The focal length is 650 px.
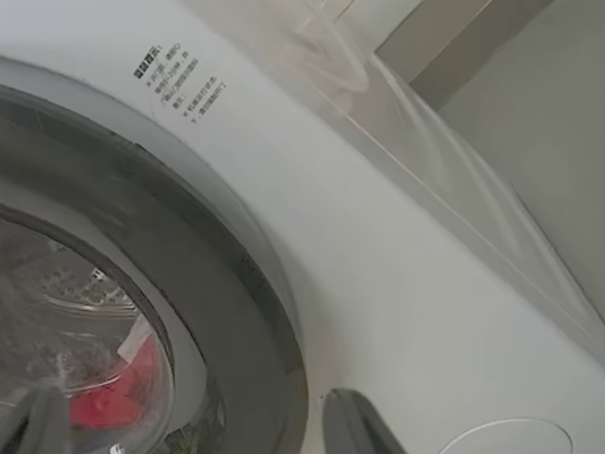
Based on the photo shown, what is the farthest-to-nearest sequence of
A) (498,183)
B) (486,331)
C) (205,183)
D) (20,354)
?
1. (498,183)
2. (20,354)
3. (486,331)
4. (205,183)

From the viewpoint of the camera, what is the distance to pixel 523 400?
464 millimetres

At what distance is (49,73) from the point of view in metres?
0.340

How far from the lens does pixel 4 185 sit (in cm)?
34.3

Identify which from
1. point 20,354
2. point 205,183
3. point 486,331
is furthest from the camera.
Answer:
point 20,354

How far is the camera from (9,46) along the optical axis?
13.27 inches

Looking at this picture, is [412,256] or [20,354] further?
[20,354]

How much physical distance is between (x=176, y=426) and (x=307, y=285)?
15.3 centimetres

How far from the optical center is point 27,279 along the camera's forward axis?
0.492 metres

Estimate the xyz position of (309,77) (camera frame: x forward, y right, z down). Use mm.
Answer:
(406, 4, -88)

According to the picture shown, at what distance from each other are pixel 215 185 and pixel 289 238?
0.061m

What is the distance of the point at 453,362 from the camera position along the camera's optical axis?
0.446m

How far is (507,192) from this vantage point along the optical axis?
692 millimetres

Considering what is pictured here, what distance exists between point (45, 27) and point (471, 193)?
0.345 metres

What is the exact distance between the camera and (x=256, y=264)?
356mm

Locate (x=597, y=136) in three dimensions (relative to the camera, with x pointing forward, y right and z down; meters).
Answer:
(0.749, 0.304, -0.090)

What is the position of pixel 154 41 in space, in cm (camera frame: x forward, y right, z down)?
(34.0, -7.6, -9.6)

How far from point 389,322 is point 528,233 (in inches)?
9.56

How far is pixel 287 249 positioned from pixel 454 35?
0.650 meters

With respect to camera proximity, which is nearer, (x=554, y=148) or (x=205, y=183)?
(x=205, y=183)

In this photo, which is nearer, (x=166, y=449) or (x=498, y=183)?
(x=166, y=449)

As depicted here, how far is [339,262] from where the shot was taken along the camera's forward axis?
40.7 centimetres

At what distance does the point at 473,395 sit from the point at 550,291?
9.1 centimetres
